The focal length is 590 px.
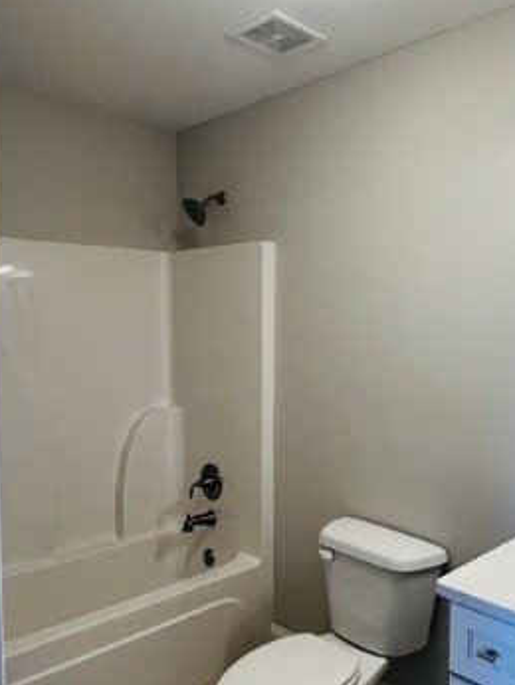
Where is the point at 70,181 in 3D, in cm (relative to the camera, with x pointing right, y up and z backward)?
(-79, 72, -286)

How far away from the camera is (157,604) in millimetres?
2309

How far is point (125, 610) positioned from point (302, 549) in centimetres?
69

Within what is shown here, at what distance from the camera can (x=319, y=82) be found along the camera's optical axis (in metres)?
2.29

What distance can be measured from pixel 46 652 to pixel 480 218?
2.01m

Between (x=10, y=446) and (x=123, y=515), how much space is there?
1.95 ft

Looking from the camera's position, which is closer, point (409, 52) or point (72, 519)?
point (409, 52)

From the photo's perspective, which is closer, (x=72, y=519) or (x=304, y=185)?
(x=304, y=185)

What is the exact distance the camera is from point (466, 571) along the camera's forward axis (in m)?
1.30

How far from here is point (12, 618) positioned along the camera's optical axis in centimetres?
258

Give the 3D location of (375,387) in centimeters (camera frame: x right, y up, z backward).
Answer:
(44, -16, -209)

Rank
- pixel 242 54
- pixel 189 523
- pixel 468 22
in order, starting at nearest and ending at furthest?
pixel 468 22 → pixel 242 54 → pixel 189 523

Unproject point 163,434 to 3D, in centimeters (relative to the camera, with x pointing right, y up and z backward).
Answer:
(-42, -46, -303)

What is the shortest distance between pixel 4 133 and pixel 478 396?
220cm

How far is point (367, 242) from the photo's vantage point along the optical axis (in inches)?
83.1

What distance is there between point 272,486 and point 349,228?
115 centimetres

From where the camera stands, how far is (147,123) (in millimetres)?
2990

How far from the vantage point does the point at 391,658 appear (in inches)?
72.9

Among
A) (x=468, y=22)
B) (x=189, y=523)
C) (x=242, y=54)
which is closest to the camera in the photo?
(x=468, y=22)

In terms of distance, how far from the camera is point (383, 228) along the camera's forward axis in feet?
6.72

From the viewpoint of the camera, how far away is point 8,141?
8.88 ft

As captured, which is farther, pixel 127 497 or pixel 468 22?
pixel 127 497

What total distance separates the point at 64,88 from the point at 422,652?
2.60 m
